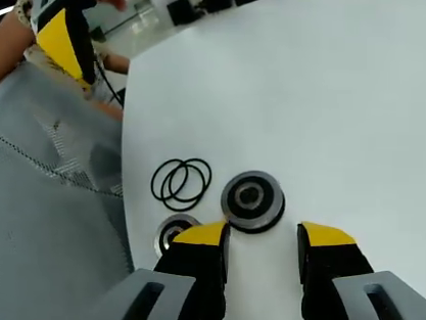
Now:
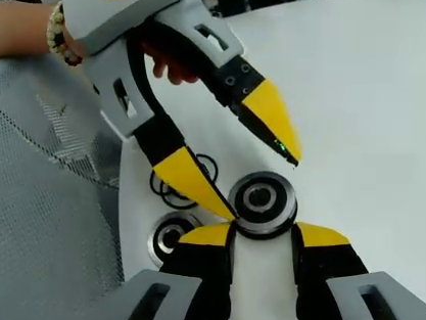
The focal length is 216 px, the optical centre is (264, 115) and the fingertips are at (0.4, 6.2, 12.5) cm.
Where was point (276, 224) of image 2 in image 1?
[266, 219]
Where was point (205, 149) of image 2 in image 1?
[198, 152]
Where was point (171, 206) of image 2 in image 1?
[172, 209]
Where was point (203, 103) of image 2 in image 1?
[193, 105]
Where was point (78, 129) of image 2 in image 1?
[74, 144]
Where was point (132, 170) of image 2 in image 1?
[133, 177]
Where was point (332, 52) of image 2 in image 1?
[315, 45]
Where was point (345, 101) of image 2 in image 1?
[330, 93]
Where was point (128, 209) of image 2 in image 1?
[135, 214]
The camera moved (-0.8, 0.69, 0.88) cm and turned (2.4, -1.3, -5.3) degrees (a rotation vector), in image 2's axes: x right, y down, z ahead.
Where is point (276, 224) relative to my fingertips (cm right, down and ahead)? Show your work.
In image 1: (266, 219)
Lens distortion: too large to triangulate
Estimated depth: about 10.8 cm
Right of the camera: about 0.6 cm
Down from the camera: about 6.0 cm
From the fingertips = (right, down, depth) - fingertips = (0.6, 6.0, 10.8) - (0.4, 6.2, 12.5) = (0.2, -0.2, -1.7) cm
Between the fingers? yes
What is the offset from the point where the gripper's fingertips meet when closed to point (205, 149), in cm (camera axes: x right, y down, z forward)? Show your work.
In image 1: (198, 152)
Lens distortion: small
With the camera's turn undone = (198, 152) rotated by (-2.4, 1.3, 5.3) degrees = (199, 155)
Disparity in x = 199 - 205 = -6 px, too small to triangulate
Estimated depth: about 18.5 cm
Right of the camera: about -5.2 cm
Down from the camera: about 3.0 cm
From the fingertips = (right, down, depth) - fingertips = (-5.2, 3.0, 18.5) - (0.4, 6.2, 12.5) = (-5.6, -3.2, 6.0) cm
Between the fingers? no
